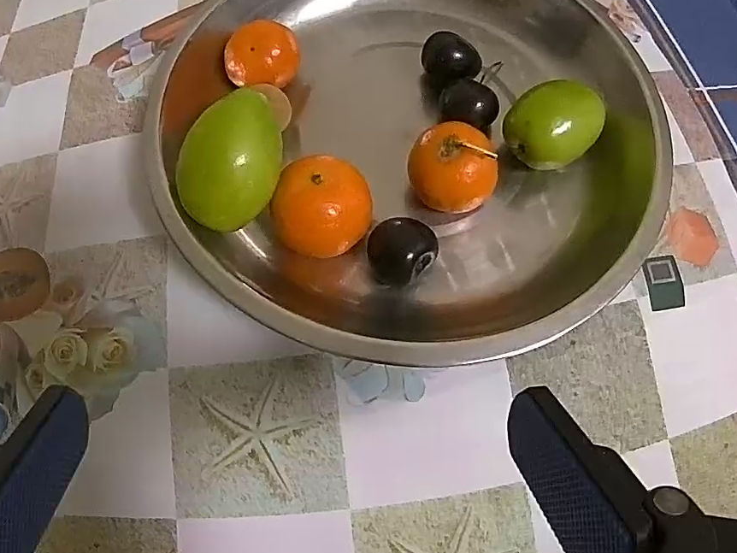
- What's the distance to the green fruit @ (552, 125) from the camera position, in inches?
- 7.7 in
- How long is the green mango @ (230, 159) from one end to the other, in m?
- 0.057 m
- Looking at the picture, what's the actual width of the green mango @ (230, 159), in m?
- 0.039 m
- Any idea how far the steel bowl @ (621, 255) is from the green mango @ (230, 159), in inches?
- 5.9 in
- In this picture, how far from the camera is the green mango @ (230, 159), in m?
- 0.186 m
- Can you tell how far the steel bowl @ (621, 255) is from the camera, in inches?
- 6.6 in
